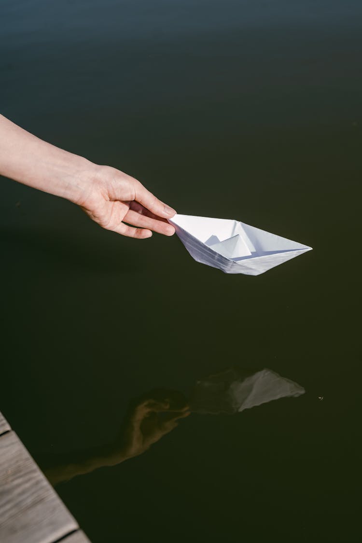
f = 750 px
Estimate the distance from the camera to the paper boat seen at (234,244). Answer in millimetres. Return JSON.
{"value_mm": 1056}
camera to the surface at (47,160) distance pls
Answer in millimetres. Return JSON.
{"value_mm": 1028}
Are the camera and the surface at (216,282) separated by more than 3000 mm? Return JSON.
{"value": false}
